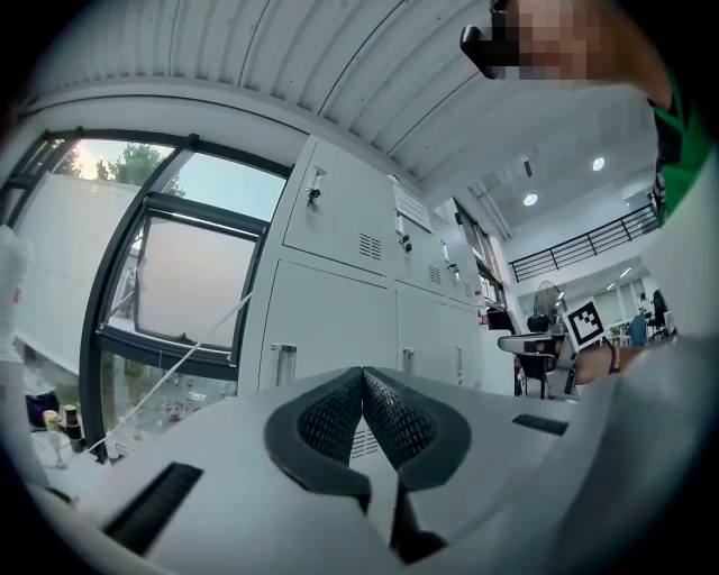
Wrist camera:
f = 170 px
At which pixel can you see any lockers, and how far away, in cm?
(336, 327), 32.3 centimeters
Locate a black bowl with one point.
can't see any black bowl
